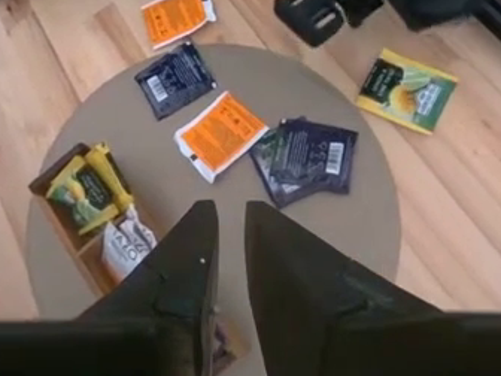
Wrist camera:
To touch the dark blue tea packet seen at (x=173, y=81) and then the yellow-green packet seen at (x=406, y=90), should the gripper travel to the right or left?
Right
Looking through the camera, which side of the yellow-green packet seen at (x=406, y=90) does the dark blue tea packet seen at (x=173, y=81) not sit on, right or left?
Right
